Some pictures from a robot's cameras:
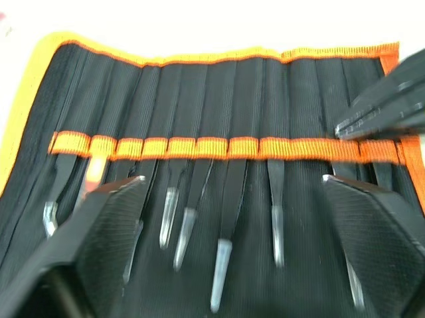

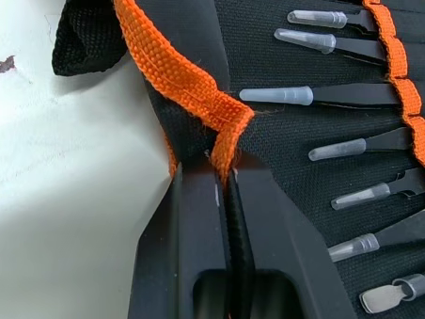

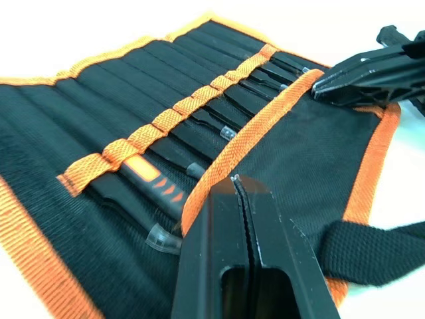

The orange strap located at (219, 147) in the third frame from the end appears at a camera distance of 5.1 inches.
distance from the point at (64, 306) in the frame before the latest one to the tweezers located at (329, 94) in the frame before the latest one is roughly 4.1 inches
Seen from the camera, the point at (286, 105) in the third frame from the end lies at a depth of 5.4 inches.
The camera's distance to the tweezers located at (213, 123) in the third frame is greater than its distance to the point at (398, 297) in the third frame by 1.9 inches.
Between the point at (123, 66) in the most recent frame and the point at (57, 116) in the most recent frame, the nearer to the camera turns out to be the point at (57, 116) in the most recent frame.
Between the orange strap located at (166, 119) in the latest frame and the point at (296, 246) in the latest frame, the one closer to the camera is the point at (296, 246) in the latest frame.
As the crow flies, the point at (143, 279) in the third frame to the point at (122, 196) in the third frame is 1.2 inches.
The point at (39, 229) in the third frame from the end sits 4.8 inches from the camera.
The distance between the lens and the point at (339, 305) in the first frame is 3.7 inches.
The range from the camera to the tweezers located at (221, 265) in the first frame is 4.2 inches.
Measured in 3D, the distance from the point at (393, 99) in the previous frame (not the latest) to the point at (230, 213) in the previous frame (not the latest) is 3.9 inches.
